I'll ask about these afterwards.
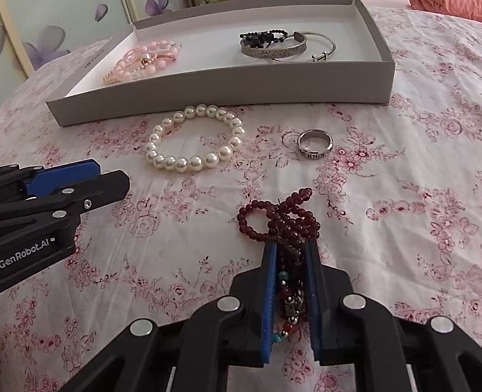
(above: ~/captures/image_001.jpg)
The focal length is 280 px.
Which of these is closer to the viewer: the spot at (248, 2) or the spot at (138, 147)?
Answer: spot at (138, 147)
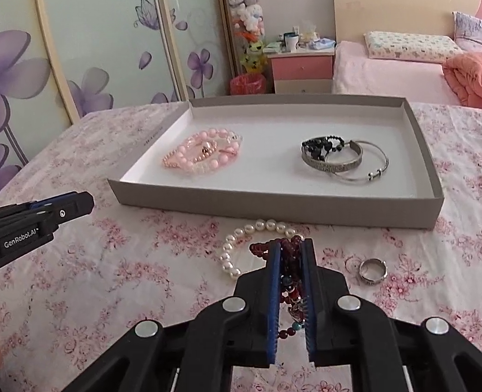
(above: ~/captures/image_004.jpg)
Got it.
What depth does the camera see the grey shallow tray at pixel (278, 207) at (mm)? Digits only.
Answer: 228
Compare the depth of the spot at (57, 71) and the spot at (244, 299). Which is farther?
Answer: spot at (57, 71)
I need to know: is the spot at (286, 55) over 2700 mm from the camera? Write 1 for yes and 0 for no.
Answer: 0
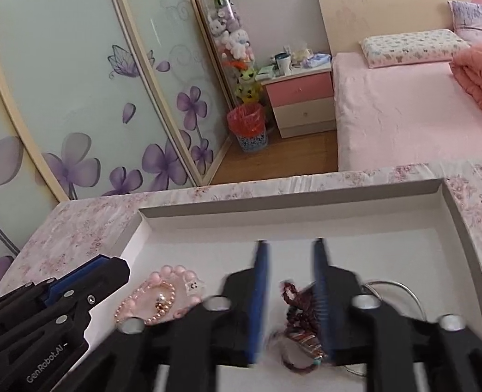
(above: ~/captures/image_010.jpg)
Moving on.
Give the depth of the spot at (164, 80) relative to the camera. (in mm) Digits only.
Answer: 1498
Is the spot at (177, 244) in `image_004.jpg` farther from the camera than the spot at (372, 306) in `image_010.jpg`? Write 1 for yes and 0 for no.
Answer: 1
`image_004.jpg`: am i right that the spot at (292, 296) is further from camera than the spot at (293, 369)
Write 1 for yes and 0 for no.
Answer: 0
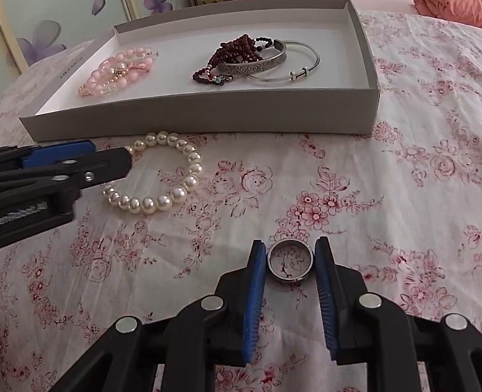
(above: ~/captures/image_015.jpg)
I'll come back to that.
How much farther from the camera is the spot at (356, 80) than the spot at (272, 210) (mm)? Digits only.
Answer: 46
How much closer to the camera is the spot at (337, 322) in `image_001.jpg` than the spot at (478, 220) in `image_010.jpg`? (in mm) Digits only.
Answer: 110
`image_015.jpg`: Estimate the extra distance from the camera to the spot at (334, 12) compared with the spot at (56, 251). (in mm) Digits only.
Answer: 103
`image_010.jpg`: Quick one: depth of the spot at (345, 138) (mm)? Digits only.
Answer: 939
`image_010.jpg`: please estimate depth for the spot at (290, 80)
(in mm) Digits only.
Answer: 1681
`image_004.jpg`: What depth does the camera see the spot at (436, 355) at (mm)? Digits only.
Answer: 49
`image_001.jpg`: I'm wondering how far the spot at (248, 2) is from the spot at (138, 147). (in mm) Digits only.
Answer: 249
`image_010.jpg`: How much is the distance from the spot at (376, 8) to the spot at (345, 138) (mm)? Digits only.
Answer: 1248
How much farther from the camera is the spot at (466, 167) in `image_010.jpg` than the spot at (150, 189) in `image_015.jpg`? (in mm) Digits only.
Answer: 60
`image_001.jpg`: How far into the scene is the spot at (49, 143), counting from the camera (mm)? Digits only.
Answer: 249
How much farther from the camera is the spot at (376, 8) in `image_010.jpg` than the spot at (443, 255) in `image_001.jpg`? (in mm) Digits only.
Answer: 1319
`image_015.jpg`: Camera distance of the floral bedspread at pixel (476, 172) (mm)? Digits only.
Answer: 127
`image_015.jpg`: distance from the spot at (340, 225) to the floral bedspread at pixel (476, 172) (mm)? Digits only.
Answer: 95
